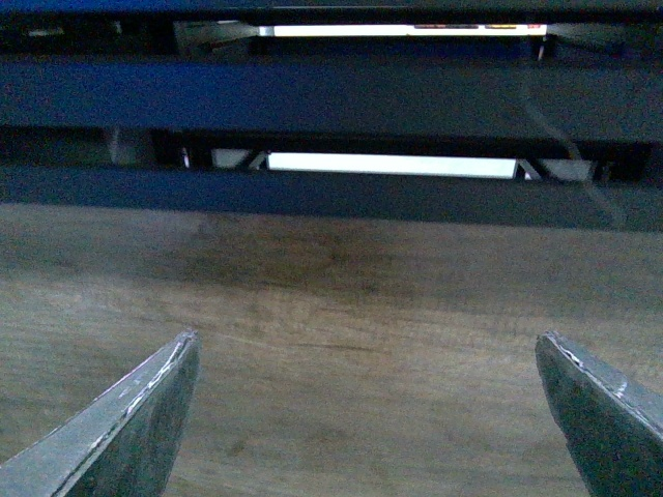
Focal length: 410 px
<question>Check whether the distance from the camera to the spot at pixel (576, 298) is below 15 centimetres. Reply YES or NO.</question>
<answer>NO.</answer>
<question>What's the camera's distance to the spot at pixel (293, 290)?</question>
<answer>About 26.0 centimetres.</answer>
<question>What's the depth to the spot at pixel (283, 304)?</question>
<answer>About 26.3 centimetres.</answer>
